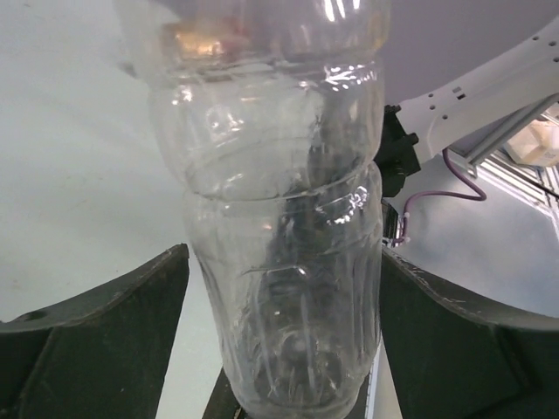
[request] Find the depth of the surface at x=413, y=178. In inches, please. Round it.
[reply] 24 in
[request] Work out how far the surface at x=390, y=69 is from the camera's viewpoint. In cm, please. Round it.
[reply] 66 cm
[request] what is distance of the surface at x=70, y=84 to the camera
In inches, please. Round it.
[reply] 17 in
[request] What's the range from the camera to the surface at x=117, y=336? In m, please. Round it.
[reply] 0.09 m
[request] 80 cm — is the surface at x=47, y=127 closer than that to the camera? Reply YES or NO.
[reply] YES
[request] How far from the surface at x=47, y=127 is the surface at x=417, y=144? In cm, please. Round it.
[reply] 43 cm
